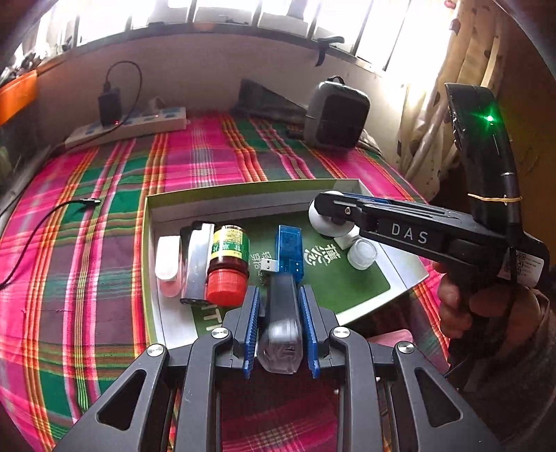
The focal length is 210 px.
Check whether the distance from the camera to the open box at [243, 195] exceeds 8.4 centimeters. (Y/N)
Y

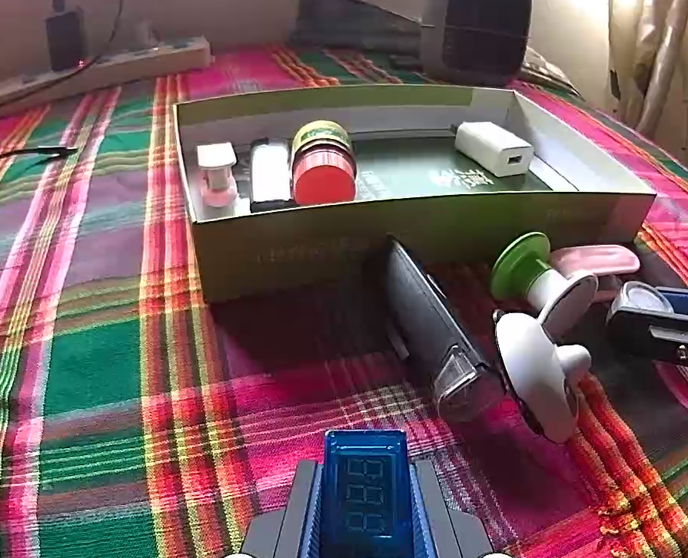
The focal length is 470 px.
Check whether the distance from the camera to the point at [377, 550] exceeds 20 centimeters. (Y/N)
N

